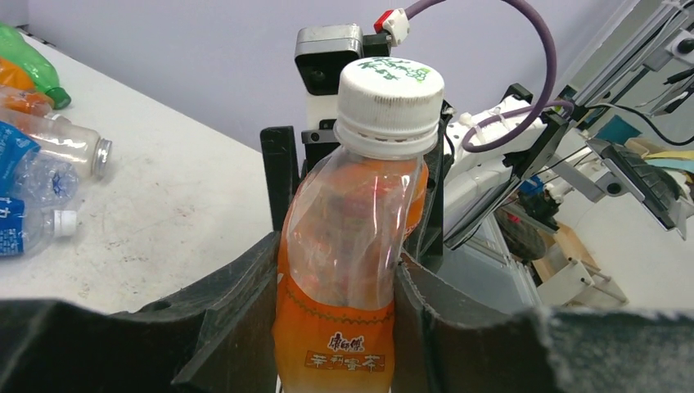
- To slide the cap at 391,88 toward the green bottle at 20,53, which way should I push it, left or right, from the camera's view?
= left
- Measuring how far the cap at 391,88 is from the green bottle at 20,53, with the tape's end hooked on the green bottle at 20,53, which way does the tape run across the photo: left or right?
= right
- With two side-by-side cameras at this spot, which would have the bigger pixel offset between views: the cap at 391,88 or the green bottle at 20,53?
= the cap
